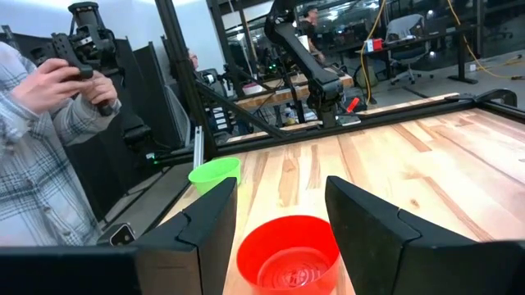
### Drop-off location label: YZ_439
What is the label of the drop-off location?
The drop-off location label is YZ_439.

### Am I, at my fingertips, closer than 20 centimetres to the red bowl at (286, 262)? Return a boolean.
false

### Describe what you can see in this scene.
Two bowls sit on a pale wooden table, the nearer one between two dark gripper fingers. Black robotic arms and a dark frame stand around the table, and a person on the left is holding a black device. Behind them is a workspace with an office chair, cables and other equipment.

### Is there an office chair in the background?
Yes, there is an office chair in the background.

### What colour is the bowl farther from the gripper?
It is bright green.

